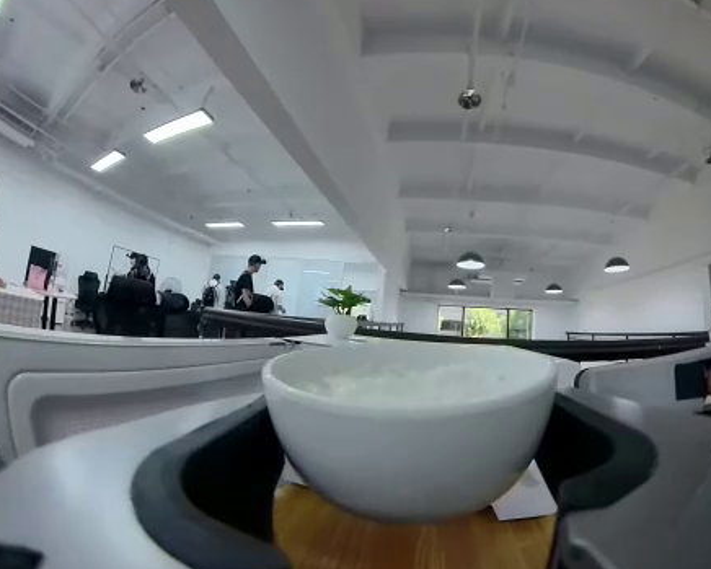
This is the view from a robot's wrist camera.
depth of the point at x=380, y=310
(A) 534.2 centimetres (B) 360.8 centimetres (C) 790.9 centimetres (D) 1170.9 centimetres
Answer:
A
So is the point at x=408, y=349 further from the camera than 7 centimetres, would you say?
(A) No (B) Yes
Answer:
B
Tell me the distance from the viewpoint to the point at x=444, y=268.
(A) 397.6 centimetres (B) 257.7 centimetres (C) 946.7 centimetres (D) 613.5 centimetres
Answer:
D
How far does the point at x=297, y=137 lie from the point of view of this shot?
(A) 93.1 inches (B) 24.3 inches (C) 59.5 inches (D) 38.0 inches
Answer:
C
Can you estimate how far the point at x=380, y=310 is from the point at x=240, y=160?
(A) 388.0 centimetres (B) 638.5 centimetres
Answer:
A
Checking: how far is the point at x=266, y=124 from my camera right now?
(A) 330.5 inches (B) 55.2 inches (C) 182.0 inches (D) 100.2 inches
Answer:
B
